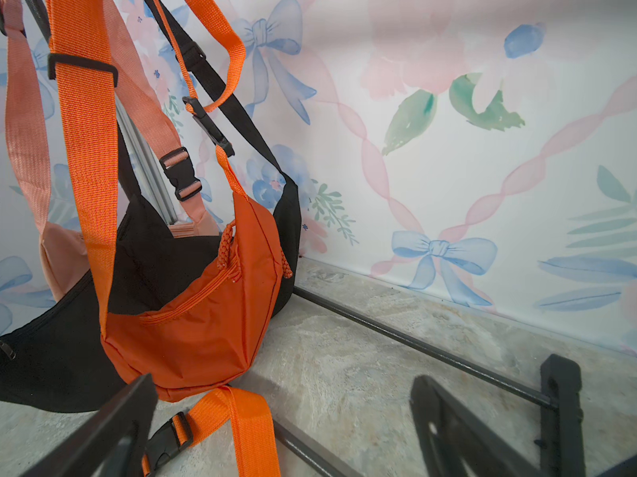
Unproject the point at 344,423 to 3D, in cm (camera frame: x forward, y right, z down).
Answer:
(33.5, 3.0, 21.2)

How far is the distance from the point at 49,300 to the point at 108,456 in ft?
2.33

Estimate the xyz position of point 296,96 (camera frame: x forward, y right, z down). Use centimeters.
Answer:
(42.3, -3.7, -21.1)

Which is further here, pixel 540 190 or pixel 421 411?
pixel 540 190

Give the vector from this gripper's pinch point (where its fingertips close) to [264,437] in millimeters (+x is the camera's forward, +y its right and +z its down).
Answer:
(190, -48, 150)

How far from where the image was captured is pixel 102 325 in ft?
0.79

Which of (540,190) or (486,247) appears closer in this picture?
(540,190)

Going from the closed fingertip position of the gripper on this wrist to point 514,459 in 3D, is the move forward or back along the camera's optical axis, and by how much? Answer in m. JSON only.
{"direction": "back", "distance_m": 0.027}

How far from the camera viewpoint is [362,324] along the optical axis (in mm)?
432

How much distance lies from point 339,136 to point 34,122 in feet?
1.29

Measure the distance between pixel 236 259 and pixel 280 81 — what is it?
27.2 cm

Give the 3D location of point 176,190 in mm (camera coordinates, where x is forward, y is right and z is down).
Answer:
(368, -208, -65)

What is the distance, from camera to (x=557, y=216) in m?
0.37

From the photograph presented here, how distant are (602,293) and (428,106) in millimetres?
318

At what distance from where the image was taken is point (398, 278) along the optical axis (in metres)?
0.52

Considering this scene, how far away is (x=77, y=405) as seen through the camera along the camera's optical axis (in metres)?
0.31

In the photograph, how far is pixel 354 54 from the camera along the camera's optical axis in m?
0.36

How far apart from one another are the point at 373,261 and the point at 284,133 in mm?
276

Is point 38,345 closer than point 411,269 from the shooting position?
Yes

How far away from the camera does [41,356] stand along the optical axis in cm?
29.8

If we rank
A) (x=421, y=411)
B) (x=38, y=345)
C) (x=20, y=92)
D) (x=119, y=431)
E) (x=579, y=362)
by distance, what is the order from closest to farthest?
(x=119, y=431) → (x=421, y=411) → (x=20, y=92) → (x=38, y=345) → (x=579, y=362)

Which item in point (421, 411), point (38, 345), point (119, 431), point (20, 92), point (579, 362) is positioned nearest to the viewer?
point (119, 431)

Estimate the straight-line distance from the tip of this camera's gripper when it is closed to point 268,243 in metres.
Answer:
0.25

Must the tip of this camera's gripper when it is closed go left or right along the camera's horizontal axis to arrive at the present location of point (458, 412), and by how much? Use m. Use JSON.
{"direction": "right", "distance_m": 0.050}

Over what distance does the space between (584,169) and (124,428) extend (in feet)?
1.48

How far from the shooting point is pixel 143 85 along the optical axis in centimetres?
30.3

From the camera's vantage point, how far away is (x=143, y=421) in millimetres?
79
